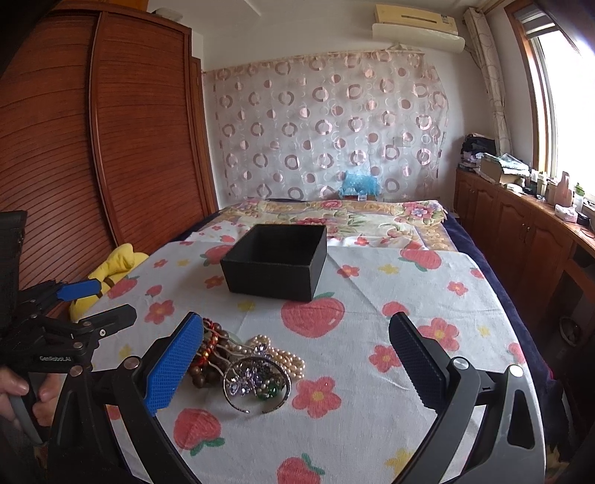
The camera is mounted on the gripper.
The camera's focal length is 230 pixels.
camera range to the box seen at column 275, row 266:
283 millimeters
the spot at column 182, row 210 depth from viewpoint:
1209 millimeters
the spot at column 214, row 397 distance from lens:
180 millimeters
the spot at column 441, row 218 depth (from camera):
1119 millimeters
